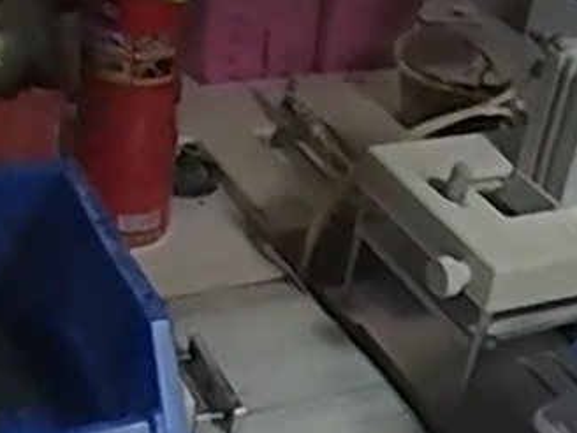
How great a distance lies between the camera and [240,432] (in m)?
0.594

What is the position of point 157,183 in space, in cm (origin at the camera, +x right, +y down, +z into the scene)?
(-8.2, -2.0, 73.7)

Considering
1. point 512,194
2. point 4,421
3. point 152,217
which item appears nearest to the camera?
point 4,421

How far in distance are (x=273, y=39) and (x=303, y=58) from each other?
41mm

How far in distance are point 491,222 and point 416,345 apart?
0.118 m

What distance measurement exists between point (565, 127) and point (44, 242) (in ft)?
0.890

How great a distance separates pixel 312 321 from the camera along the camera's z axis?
0.696 meters

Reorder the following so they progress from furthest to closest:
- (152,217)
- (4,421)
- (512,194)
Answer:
(152,217) > (512,194) > (4,421)

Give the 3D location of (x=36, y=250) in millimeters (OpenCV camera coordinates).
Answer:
(-126, 17, 592)

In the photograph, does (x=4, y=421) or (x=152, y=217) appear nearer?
(x=4, y=421)

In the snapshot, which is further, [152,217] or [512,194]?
[152,217]

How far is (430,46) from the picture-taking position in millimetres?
980

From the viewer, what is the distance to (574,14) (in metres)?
0.708

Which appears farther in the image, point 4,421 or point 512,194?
point 512,194

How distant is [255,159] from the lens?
888 millimetres

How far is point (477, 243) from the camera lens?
592 mm

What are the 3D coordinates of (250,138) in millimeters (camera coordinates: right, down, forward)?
(-29, -59, 897)

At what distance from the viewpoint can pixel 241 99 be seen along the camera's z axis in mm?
922

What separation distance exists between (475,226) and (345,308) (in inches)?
5.52

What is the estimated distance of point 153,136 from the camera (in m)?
0.715

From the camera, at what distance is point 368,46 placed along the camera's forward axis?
3.305ft

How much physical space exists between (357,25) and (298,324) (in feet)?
1.214

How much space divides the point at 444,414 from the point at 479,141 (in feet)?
0.508
